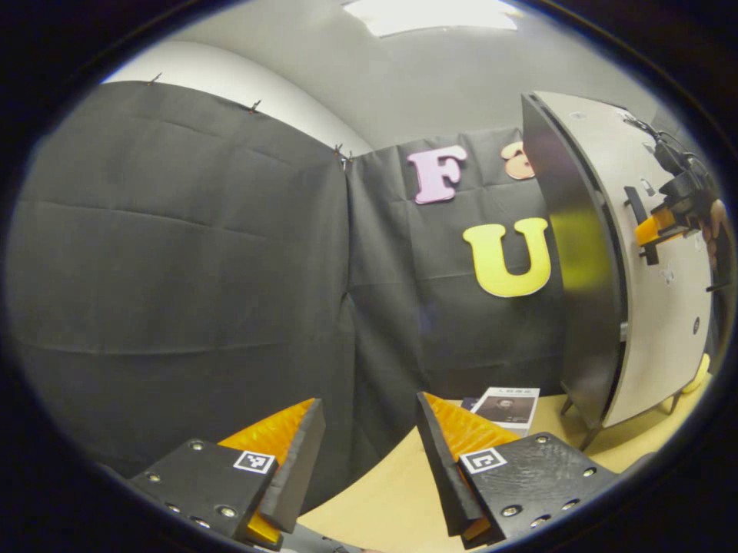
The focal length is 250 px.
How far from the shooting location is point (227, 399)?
2.018ft

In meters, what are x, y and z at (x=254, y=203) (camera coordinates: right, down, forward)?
(-0.455, -0.333, 0.859)

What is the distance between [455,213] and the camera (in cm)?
106.8

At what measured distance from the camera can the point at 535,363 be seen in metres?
0.773

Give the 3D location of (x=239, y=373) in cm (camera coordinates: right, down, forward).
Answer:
(-43.5, 37.2, 68.3)

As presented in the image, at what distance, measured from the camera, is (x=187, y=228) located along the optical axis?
24.61 inches

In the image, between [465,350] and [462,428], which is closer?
[462,428]

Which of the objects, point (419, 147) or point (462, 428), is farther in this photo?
point (419, 147)

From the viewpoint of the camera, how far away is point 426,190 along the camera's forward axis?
1.160 meters

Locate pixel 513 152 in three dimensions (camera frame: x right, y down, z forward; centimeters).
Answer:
(74.7, -72.8, 95.2)

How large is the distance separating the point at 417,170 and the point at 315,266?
795mm

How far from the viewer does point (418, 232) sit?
3.734ft

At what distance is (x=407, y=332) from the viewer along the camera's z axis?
107.8cm

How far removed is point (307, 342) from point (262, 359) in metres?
0.223

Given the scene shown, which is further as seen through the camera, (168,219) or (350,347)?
(350,347)

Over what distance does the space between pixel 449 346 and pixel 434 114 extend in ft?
9.349

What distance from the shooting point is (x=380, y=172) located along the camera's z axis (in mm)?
1318

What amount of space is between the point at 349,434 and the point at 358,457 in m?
0.207

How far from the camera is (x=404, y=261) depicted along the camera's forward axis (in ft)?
3.790

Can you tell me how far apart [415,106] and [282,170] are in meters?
2.237

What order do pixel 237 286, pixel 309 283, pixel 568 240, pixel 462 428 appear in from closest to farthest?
1. pixel 462 428
2. pixel 568 240
3. pixel 237 286
4. pixel 309 283

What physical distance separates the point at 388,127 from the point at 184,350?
3258 mm

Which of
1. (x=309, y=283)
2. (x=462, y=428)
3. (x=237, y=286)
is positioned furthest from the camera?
(x=309, y=283)
